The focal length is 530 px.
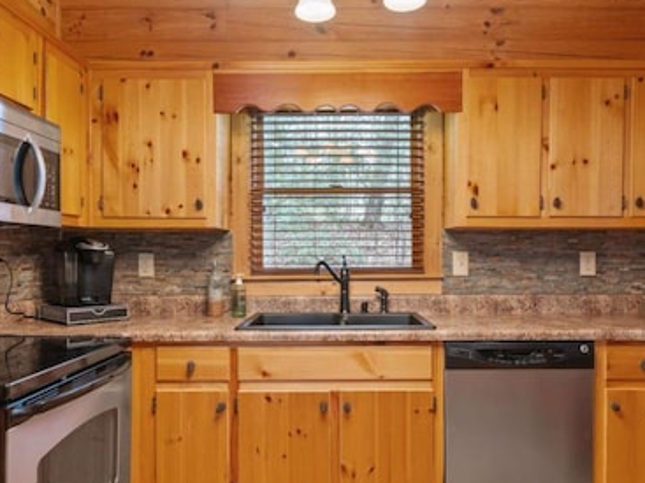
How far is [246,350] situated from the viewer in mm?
2124

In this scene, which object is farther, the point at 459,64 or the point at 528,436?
the point at 459,64

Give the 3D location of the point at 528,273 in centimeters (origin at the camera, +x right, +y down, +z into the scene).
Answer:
(107, 17, 269)

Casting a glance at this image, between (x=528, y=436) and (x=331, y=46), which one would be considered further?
(x=331, y=46)

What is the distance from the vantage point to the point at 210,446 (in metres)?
2.11

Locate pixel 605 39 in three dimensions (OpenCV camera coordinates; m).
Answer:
(1.46, -1.04, 2.71)

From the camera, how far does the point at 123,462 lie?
6.53ft

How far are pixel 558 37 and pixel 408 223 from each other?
1.22 metres

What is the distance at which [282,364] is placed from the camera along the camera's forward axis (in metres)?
2.12

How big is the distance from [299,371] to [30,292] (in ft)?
4.51

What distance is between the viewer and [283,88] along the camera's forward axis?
97.8 inches

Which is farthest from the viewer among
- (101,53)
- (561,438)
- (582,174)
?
(101,53)

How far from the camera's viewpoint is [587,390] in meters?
2.04

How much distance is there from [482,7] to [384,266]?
4.61 feet

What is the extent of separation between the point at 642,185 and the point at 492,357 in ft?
3.65

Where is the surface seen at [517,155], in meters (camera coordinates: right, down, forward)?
(0.90, -0.39, 2.42)

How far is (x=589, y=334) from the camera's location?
204 cm

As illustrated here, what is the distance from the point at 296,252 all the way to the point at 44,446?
1.57 metres

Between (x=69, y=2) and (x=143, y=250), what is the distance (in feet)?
4.35

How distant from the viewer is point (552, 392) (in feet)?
6.69

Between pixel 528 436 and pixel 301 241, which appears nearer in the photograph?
pixel 528 436

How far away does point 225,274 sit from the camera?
277 centimetres

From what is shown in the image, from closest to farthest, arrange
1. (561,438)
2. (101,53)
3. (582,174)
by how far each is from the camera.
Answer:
1. (561,438)
2. (582,174)
3. (101,53)
